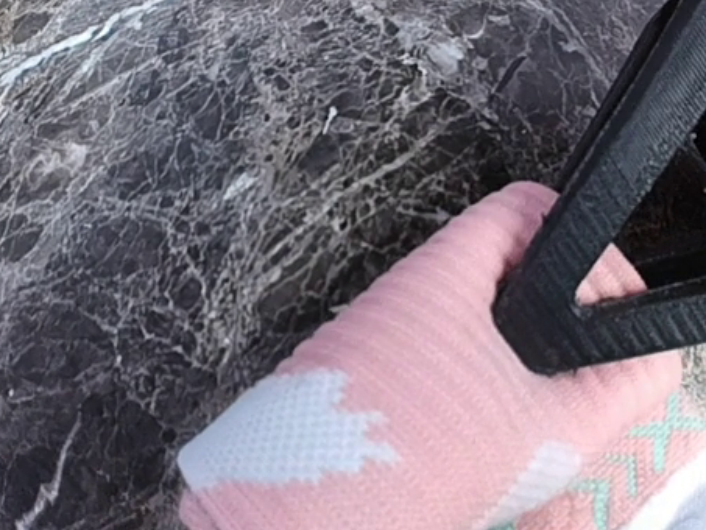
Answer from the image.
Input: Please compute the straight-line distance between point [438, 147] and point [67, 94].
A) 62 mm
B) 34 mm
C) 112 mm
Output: C
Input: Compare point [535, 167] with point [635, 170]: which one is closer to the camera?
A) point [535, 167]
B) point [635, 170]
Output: B
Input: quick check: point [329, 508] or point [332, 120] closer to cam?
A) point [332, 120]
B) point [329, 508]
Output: B
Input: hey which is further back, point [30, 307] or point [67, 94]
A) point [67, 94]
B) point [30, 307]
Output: A
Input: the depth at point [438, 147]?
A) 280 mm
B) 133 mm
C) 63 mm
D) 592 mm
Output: B
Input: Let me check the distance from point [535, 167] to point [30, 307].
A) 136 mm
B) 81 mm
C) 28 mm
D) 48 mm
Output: A
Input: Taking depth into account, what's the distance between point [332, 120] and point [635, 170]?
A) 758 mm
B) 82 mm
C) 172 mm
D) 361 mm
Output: B
